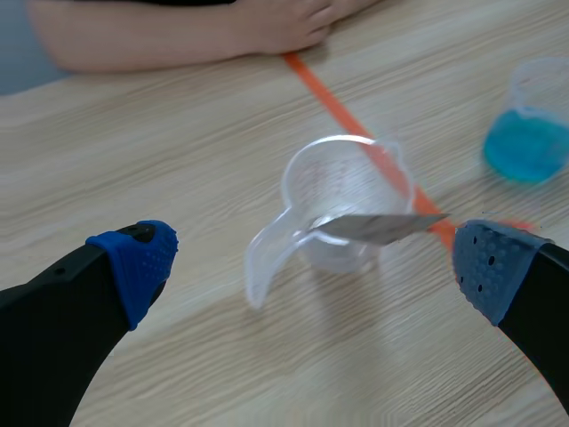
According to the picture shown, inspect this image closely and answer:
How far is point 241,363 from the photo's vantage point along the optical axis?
27.1 cm

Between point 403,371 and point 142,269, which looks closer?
point 142,269

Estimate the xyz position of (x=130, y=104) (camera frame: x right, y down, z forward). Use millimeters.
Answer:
(-195, -145, 432)

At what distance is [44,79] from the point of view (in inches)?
18.24

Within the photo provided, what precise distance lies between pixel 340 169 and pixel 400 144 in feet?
0.421

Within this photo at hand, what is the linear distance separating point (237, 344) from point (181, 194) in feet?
0.538

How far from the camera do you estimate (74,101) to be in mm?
438

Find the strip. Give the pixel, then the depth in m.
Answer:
(378, 227), 0.211 m

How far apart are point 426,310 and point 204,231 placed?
0.210 metres

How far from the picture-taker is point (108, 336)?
0.084m

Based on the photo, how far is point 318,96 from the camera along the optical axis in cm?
42.8

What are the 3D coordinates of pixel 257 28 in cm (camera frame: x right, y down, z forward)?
(-3.8, -24.8, 44.6)

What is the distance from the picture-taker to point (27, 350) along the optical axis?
6.3cm

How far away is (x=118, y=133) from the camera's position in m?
0.407

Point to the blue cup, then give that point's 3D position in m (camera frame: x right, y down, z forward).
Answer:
(529, 133), at (0.219, -0.078, 0.312)

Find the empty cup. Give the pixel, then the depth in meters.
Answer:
(347, 200), 0.329 meters

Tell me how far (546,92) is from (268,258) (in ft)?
1.052

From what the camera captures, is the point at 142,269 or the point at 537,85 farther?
the point at 537,85

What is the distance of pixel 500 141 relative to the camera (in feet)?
1.113

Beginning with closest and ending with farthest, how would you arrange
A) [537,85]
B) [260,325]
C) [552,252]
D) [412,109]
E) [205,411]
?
[552,252] < [205,411] < [260,325] < [537,85] < [412,109]
